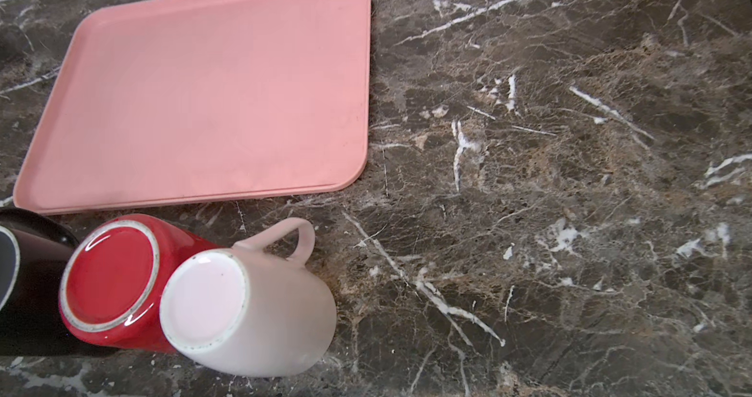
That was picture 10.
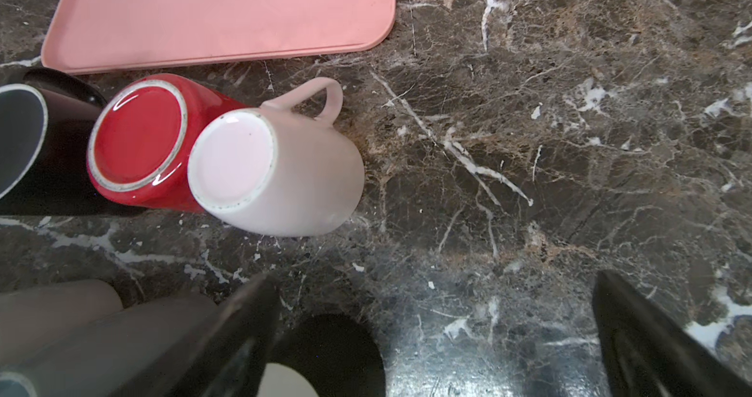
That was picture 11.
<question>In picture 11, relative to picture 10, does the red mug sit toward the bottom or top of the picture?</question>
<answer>top</answer>
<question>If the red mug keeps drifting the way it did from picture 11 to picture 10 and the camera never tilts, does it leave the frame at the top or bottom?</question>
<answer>bottom</answer>
